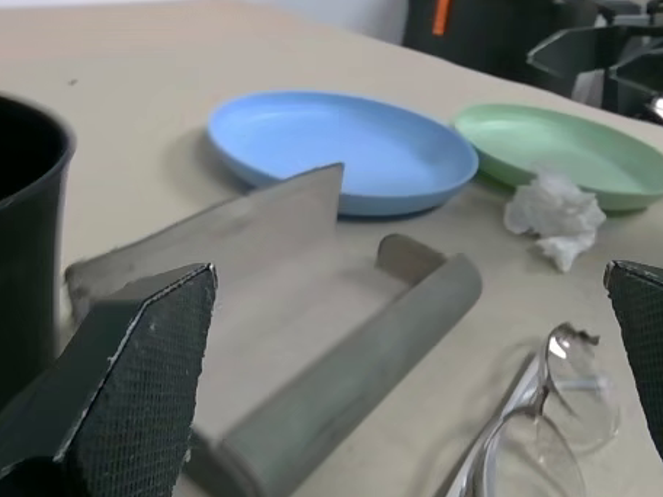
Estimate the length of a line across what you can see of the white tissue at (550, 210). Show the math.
Real size ≈ 5.6 cm
Edges: (520, 187), (592, 244)
Apparent size = sqrt((592 - 520)^2 + (244 - 187)^2) = 92 px
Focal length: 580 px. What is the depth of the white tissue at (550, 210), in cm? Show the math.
Depth = focal length * real size / apparent size = 580 * 5.6 / 92 = 35.3 cm
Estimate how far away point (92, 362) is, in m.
0.06
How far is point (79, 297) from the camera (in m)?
0.19
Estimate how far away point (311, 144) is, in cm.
42.6
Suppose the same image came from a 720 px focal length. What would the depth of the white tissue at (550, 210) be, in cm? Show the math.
Depth = focal length * real size / apparent size = 720 * 5.6 / 92 = 43.8 cm
